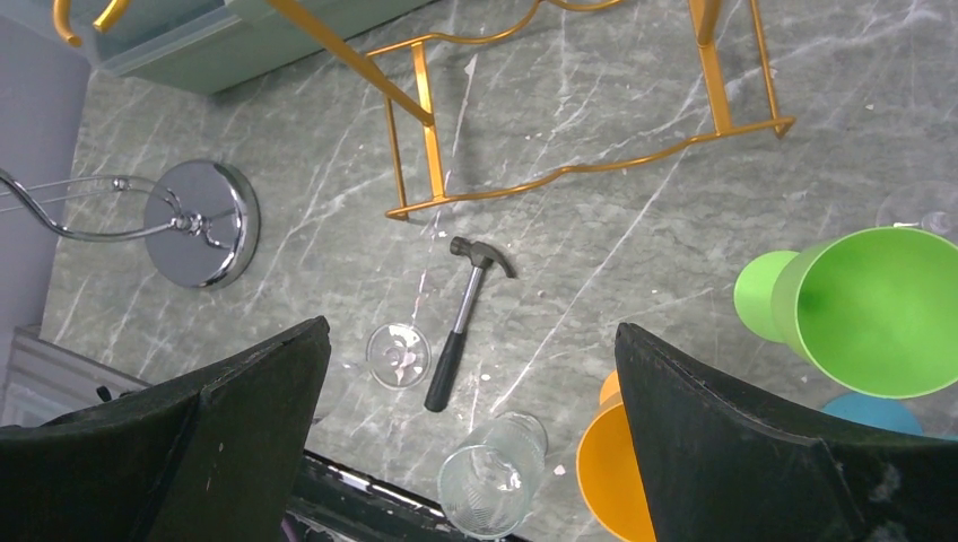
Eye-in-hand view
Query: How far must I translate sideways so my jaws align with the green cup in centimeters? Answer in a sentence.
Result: The left-right offset of the green cup with respect to the end effector is 24.1 centimetres to the right.
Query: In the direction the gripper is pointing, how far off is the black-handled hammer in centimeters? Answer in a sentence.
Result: The black-handled hammer lies ahead of the gripper tips, along the gripper axis, by 21.8 centimetres.
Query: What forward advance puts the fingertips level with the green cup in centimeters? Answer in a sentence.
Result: For the fingertips to be even with the green cup, the arm must advance 10.5 centimetres.
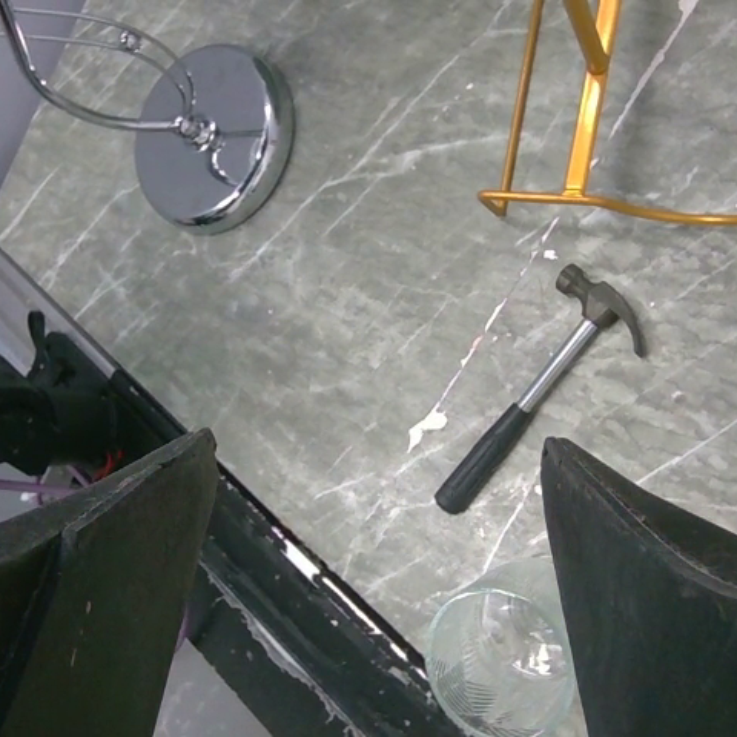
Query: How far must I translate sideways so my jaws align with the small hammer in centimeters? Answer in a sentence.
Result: The left-right offset of the small hammer with respect to the end effector is 12.1 centimetres to the right.
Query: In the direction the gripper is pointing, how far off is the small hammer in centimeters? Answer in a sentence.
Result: The small hammer lies ahead of the gripper tips, along the gripper axis, by 18.5 centimetres.
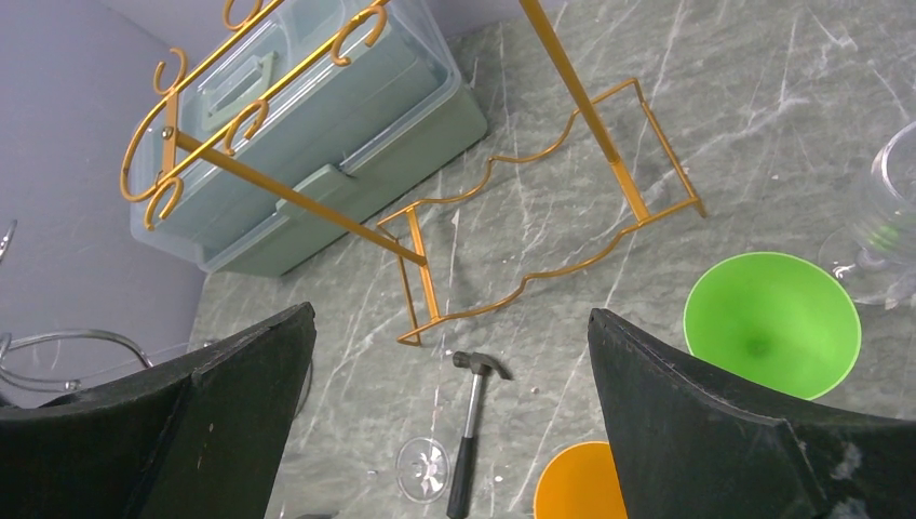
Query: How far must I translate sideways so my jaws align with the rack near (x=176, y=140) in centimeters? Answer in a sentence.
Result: The left-right offset of the rack with respect to the end effector is 18.0 centimetres to the left.
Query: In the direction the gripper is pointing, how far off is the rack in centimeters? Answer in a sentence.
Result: The rack lies ahead of the gripper tips, along the gripper axis, by 16.6 centimetres.
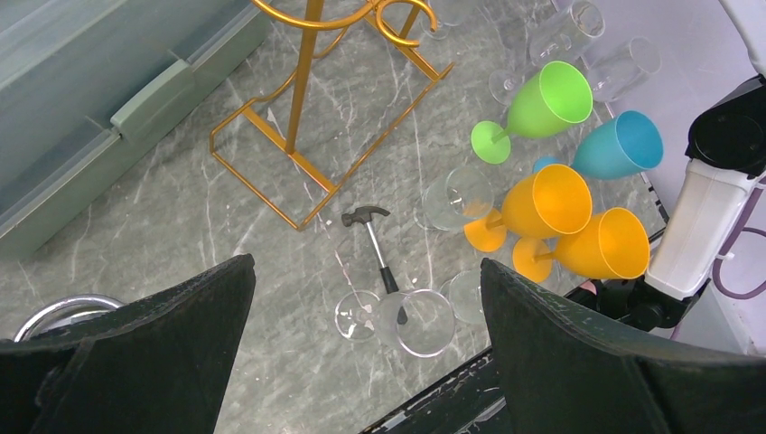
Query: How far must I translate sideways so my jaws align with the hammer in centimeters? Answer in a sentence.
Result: The left-right offset of the hammer with respect to the end effector is 2.3 centimetres to the left.
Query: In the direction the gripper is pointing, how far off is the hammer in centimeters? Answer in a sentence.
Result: The hammer lies ahead of the gripper tips, along the gripper axis, by 25.8 centimetres.
